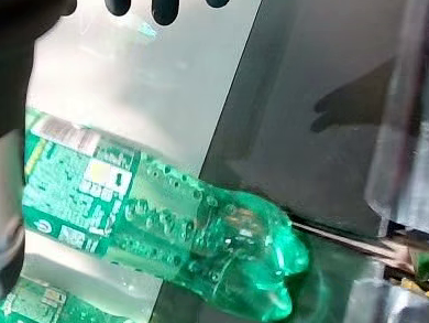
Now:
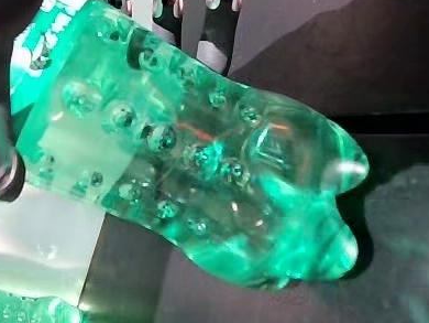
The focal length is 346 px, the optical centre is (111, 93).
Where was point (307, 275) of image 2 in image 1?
[259, 318]
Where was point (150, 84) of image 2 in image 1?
[171, 191]
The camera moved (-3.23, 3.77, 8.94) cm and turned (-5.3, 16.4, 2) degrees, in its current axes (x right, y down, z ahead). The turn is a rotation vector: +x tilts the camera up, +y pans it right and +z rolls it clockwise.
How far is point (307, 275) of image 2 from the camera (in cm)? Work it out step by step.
In image 1: (259, 318)
Lens distortion: small
Corrected for the turn = (259, 318) rotated by (5.3, -16.4, -2) degrees = (154, 257)
Shift in x = 154 - 307 = -153 px
Pixels from centre = 154 - 111 = 43 px
Depth = (focal length × move right - pixels from centre × move ahead) / shift = (346 × (-3.23) - 43 × 8.94) / (-153) = (-1117.58 - 384.42) / (-153) = -1502 / (-153) = 9.8 cm
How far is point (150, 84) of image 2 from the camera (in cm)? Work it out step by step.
In image 1: (171, 191)
Lens distortion: small
Corrected for the turn = (171, 191) rotated by (5.3, -16.4, -2) degrees = (74, 156)
Shift in x = 74 - 150 = -76 px
Pixels from centre = 74 - 111 = -37 px
Depth = (focal length × move right - pixels from centre × move ahead) / shift = (346 × (-3.23) - (-37) × 8.94) / (-76) = (-1117.58 - (-330.78)) / (-76) = -786.8 / (-76) = 10.4 cm
